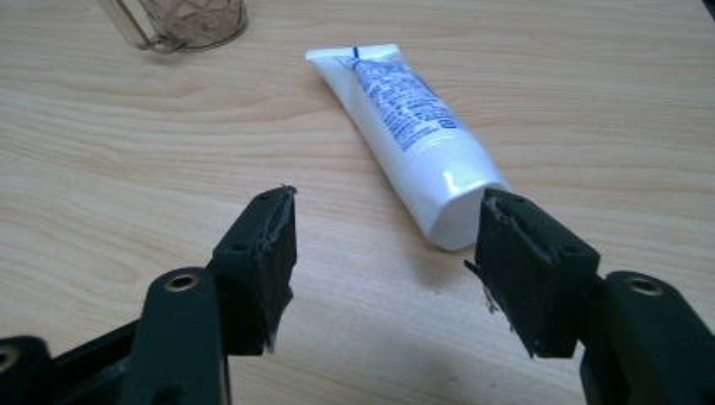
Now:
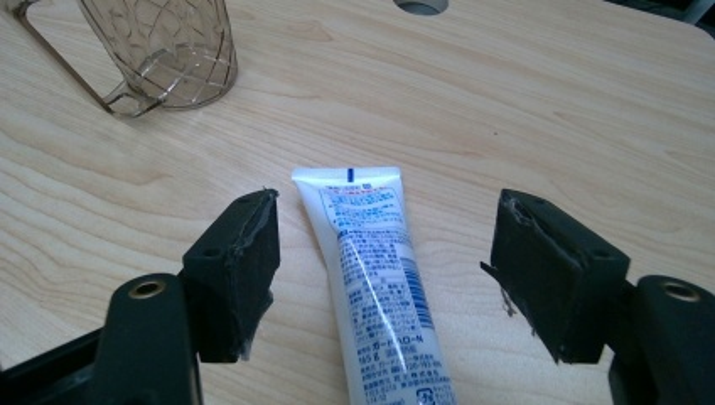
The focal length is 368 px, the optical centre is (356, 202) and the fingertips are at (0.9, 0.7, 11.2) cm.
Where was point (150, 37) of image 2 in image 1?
out of view
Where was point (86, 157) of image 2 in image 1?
[133, 89]
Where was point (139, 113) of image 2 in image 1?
[171, 52]
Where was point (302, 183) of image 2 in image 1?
[317, 58]
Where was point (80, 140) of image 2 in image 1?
[125, 81]
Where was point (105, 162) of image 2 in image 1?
[149, 89]
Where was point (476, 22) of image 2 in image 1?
out of view
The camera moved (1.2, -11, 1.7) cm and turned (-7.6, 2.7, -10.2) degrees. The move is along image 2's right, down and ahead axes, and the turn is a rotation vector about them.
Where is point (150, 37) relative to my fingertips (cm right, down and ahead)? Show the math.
Match in image 1: out of view, so can't triangulate
Depth by eye ≈ 18.7 cm
Right of the camera = (x - centre x) × depth / focal length = (150 - 356) × 18.7 / 368 = -10.5 cm
Down from the camera = (y - centre y) × depth / focal length = (37 - 202) × 18.7 / 368 = -8.4 cm
From the fingertips = (right, down, depth) - fingertips = (-10.5, -8.4, 18.7) - (0.9, 0.7, 11.2) = (-11.4, -9.1, 7.5) cm
Is that point where the fingertips would close? no
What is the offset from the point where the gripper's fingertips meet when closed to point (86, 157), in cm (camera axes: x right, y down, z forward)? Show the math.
Match in image 1: (133, 89)
Lens distortion: small
With the camera's turn undone = (133, 89) rotated by (7.6, -2.7, 10.2) degrees = (125, -15)
Parallax in y = -15 - 157 = -172 px
Pixels from centre = -15 - 202 = -217 px
Depth = (focal length × move down - pixels from centre × move ahead) / parallax = (368 × (-11) - (-217) × 1.7) / (-172) = (-4048 - (-368.9)) / (-172) = -3679.1 / (-172) = 21.4 cm
Right of the camera ≈ -15.9 cm
Down from the camera ≈ -2.6 cm
From the fingertips = (right, down, depth) - fingertips = (-15.9, -2.6, 21.4) - (0.9, 0.7, 11.2) = (-16.8, -3.3, 10.2) cm
Is that point where the fingertips would close? no
